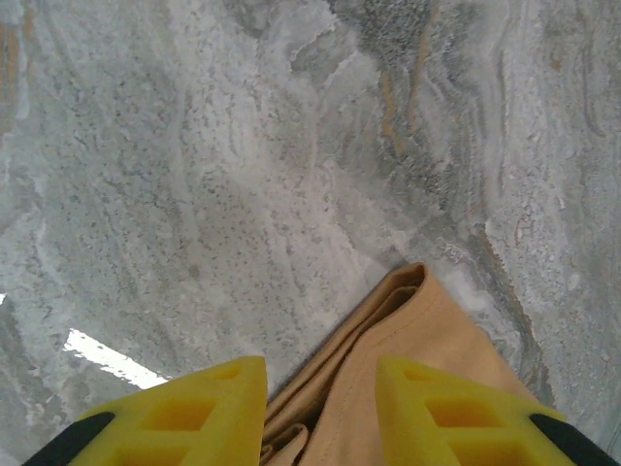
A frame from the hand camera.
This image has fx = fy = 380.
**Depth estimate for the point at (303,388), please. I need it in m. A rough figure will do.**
~0.15 m

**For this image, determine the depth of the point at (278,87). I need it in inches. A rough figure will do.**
~5 in

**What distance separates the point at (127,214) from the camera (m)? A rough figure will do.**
~0.11 m

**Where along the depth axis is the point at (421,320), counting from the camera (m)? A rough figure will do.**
~0.16 m

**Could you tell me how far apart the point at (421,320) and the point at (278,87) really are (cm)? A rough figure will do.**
~11 cm

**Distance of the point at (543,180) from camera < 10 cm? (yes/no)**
no

